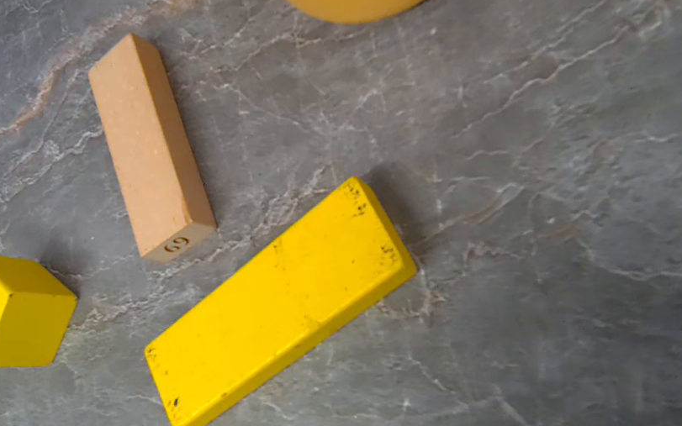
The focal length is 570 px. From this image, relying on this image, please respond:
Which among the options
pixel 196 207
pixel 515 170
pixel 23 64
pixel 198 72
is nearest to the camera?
pixel 515 170

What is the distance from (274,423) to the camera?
0.174 m

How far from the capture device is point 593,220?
14.9 centimetres

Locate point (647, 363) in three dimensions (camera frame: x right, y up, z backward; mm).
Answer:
(73, -34, -137)

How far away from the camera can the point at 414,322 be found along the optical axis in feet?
0.532

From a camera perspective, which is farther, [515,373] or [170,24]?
[170,24]

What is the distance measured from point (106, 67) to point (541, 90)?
151 millimetres

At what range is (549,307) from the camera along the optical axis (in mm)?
148

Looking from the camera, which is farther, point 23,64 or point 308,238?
point 23,64

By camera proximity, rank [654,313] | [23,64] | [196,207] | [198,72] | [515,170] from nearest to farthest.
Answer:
[654,313] < [515,170] < [196,207] < [198,72] < [23,64]

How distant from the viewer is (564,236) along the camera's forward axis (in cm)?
15.1

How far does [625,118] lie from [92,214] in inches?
7.35

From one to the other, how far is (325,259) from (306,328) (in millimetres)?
19

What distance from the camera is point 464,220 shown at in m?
0.162

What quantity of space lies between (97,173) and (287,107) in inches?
3.46

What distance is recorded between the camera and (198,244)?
0.199m

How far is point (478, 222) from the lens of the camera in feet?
0.526

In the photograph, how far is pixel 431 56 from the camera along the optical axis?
17.6 centimetres

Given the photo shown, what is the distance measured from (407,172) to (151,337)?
107 mm

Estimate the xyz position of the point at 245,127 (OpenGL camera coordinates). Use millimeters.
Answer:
(-33, 27, -200)

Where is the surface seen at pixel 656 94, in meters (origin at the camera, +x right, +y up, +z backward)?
(0.077, 0.026, -0.150)

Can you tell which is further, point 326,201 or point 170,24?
point 170,24

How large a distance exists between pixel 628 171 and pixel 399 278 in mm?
61
